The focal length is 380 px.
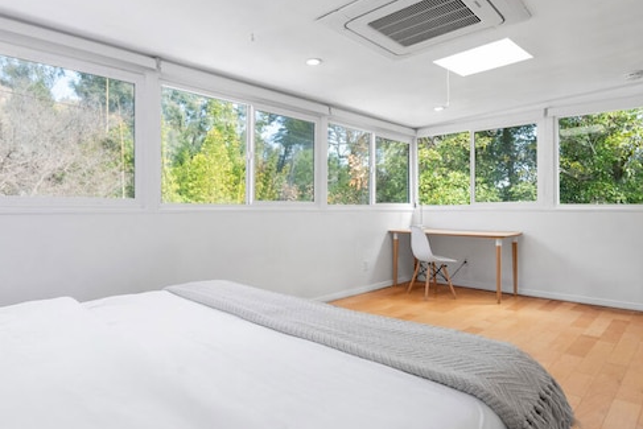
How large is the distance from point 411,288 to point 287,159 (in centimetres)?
243

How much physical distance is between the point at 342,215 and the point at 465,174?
1.93 meters

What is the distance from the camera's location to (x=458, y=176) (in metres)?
5.38

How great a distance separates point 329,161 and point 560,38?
2462 mm

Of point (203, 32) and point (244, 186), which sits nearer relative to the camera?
point (203, 32)

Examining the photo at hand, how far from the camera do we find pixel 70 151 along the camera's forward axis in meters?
2.60

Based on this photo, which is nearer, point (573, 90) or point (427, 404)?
point (427, 404)

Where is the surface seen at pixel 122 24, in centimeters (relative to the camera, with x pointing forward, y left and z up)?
(241, 127, 121)

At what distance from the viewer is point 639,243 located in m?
4.02

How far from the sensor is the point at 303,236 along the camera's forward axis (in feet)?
13.5

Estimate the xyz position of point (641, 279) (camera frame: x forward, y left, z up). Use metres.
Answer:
(4.03, -3.26, -0.66)

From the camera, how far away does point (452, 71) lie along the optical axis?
132 inches

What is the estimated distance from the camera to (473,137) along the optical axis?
5.22 meters

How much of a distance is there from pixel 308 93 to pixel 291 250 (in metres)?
1.62

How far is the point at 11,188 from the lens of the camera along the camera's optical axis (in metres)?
2.35

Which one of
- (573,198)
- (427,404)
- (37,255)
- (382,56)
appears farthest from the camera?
(573,198)

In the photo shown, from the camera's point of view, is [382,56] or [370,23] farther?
[382,56]

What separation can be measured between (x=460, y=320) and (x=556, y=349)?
0.86 meters

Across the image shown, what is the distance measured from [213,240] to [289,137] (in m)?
1.44

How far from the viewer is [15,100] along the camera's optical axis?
93.6 inches

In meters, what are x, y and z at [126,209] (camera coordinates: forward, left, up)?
(2.81, 1.47, 0.04)

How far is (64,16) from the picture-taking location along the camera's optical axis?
7.50 feet

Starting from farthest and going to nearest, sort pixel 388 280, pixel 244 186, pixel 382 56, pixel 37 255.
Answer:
pixel 388 280
pixel 244 186
pixel 382 56
pixel 37 255
